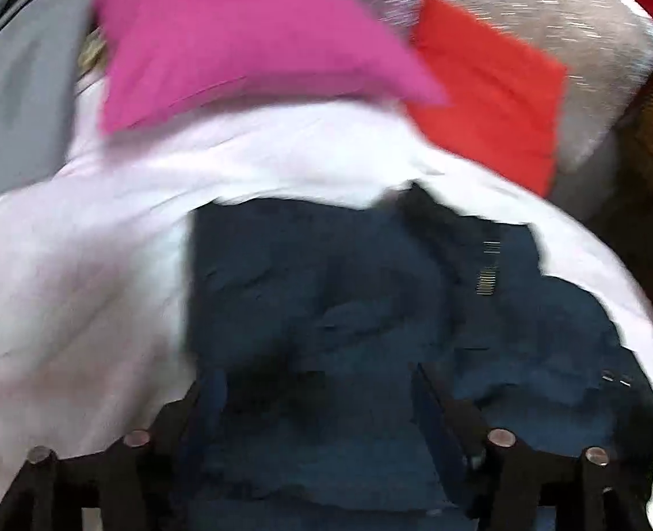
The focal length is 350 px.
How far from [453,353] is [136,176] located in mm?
331

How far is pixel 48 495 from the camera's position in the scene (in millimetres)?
46

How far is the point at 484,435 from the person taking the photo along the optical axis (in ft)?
0.24

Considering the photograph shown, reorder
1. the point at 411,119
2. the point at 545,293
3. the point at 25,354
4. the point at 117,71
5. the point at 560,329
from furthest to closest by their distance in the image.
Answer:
1. the point at 411,119
2. the point at 545,293
3. the point at 560,329
4. the point at 117,71
5. the point at 25,354

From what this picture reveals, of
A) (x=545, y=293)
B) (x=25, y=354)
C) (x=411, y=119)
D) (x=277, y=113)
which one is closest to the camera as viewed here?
(x=25, y=354)

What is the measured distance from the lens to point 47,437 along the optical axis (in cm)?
13.8

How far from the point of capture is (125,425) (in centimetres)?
16.2

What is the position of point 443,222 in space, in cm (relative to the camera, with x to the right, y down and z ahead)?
(10.8, -4.0, 31.2)

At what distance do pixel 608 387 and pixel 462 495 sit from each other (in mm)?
295

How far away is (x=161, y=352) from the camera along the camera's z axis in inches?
7.95

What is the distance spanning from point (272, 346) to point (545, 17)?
2.949ft

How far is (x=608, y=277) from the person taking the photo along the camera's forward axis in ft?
1.69

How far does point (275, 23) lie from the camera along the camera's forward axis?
0.27 m

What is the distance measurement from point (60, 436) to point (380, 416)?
182mm

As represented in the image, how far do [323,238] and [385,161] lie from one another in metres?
0.20

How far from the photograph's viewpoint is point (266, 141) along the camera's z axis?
374 millimetres

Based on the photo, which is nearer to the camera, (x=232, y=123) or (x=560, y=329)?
(x=560, y=329)

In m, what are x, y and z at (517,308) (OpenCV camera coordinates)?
(0.173, 0.037, 0.285)

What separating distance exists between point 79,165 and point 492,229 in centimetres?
43.0

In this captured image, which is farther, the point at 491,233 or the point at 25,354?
the point at 491,233

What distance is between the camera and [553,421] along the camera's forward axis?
7.47 inches

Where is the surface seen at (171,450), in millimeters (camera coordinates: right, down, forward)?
(-35, 42, 67)

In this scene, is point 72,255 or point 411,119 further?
point 411,119
